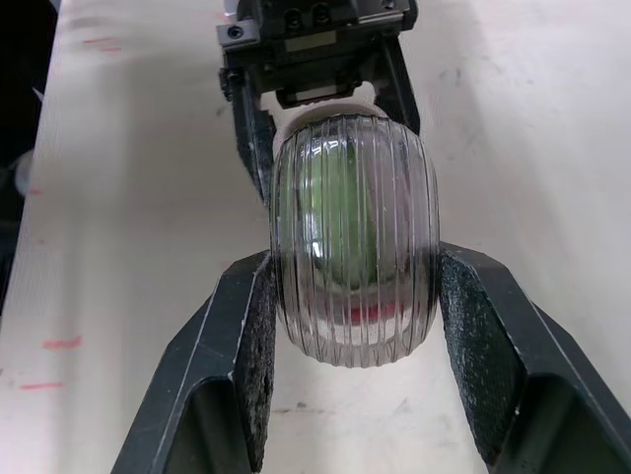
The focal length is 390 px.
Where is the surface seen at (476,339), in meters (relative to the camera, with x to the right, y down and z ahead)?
(0.030, 0.019, 0.072)

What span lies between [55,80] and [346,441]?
287 mm

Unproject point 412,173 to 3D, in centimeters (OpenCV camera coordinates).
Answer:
(2.3, -1.6, 9.3)

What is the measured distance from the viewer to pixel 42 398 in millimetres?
189

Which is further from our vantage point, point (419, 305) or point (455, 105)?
point (455, 105)

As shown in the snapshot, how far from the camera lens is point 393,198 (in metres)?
0.090

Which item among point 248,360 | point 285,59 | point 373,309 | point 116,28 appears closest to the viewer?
point 248,360

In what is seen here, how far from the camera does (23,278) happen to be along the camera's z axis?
0.696 ft

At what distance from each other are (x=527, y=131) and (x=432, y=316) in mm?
170

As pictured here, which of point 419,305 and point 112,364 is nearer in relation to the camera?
point 419,305

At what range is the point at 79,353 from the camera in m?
0.195

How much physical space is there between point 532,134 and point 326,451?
199mm

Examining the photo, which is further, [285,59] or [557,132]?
[557,132]

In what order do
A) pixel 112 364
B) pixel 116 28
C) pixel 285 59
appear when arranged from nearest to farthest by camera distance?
pixel 285 59 < pixel 112 364 < pixel 116 28

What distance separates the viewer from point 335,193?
90 millimetres

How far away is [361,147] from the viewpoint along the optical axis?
0.091m

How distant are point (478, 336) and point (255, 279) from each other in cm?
4.5

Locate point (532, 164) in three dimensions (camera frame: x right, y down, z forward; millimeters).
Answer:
(119, -40, 210)

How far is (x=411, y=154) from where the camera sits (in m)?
0.095

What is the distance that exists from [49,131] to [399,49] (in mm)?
224

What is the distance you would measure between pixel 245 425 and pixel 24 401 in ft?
0.627

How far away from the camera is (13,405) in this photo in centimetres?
19.0

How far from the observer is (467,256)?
0.277ft
